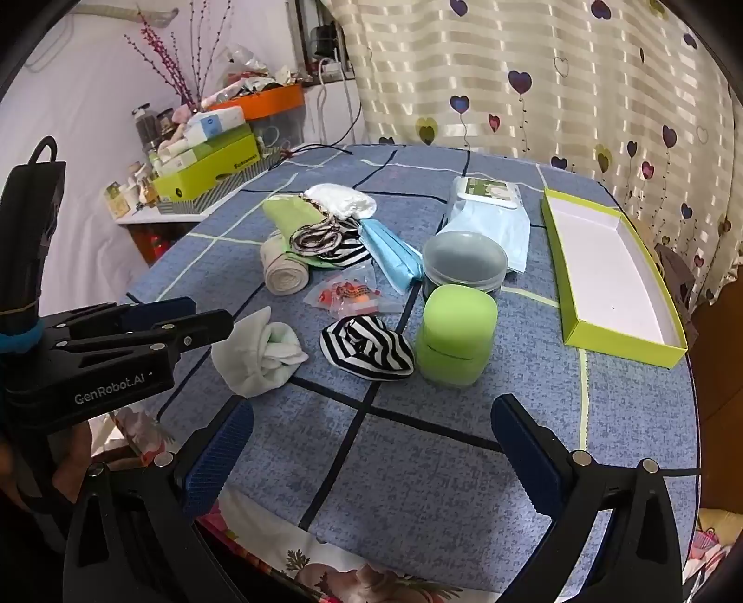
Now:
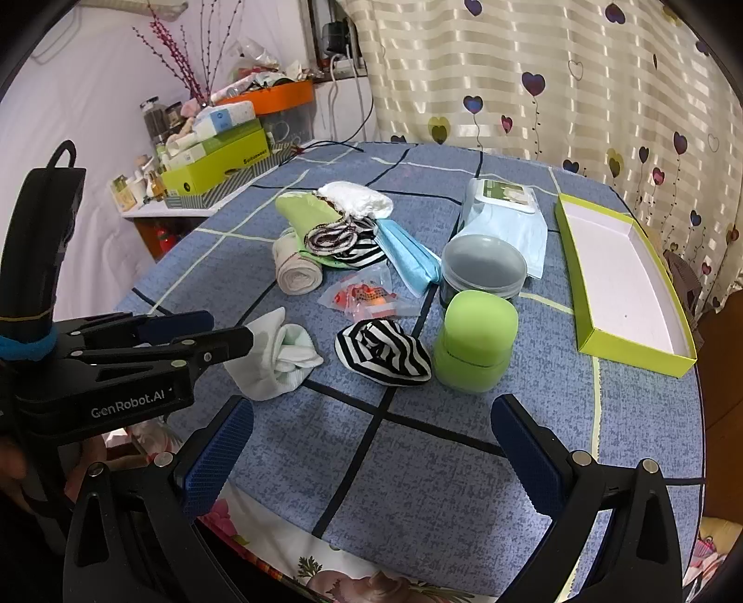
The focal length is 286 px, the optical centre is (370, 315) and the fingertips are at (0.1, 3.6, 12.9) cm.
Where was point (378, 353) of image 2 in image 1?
[361, 348]
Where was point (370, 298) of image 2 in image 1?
[353, 296]
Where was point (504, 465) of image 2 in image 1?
[489, 457]
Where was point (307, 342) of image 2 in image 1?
[293, 339]
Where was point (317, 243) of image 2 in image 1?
[303, 244]
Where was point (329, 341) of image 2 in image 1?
[315, 339]
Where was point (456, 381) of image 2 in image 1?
[438, 375]
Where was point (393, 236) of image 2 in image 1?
[376, 235]
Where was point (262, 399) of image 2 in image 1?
[250, 395]
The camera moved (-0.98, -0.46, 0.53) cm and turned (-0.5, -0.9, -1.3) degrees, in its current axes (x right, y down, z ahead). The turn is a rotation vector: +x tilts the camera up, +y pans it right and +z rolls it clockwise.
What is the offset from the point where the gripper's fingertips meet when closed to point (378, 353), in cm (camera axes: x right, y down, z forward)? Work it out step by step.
Match in image 1: (361, 348)
Lens distortion: small
Without the rotation = (361, 348) rotated by (0.5, 0.9, 1.3) degrees = (365, 345)
Parallax in x = 365 − 378 = -13 px
Pixels from centre = 365 − 370 = -5 px
Depth = (focal length × move right − pixels from centre × move ahead) / parallax = (286 × (-0.98) − (-5) × 0.53) / (-13) = (-280.28 − (-2.65)) / (-13) = -277.63 / (-13) = 21.4 cm
Right of the camera = (x − centre x) × depth / focal length = (378 − 370) × 21.4 / 286 = 0.6 cm
Down from the camera = (y − centre y) × depth / focal length = (353 − 315) × 21.4 / 286 = 2.8 cm
Offset = (right, down, depth) − fingertips = (0.6, 2.8, 21.4) − (0.1, 3.6, 12.9) = (0.5, -0.8, 8.5) cm
Would closing now pinch that exact spot? no
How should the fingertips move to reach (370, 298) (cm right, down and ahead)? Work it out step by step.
Match in image 1: (353, 296)
Lens distortion: small
Without the rotation = (353, 296) rotated by (0.5, 0.9, 1.3) degrees = (358, 293)
Parallax in x = 358 − 370 = -12 px
Pixels from centre = 358 − 370 = -12 px
Depth = (focal length × move right − pixels from centre × move ahead) / parallax = (286 × (-0.98) − (-12) × 0.53) / (-12) = (-280.28 − (-6.36)) / (-12) = -273.92 / (-12) = 22.8 cm
Right of the camera = (x − centre x) × depth / focal length = (370 − 370) × 22.8 / 286 = 0.0 cm
Down from the camera = (y − centre y) × depth / focal length = (298 − 315) × 22.8 / 286 = -1.4 cm
Offset = (right, down, depth) − fingertips = (0.0, -1.4, 22.8) − (0.1, 3.6, 12.9) = (-0.1, -5.0, 9.9) cm
Would closing now pinch that exact spot? no
